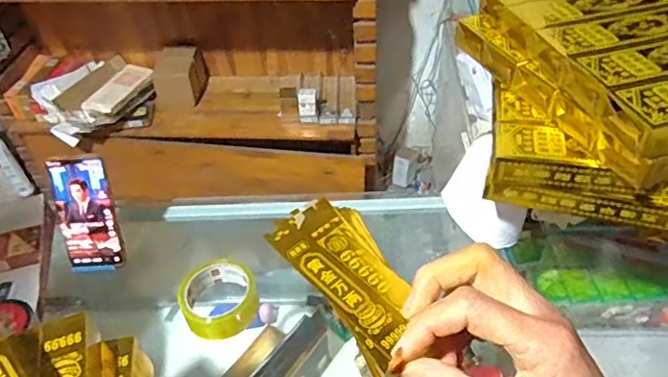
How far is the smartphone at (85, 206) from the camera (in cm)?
71.7
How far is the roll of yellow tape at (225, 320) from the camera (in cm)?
68.4
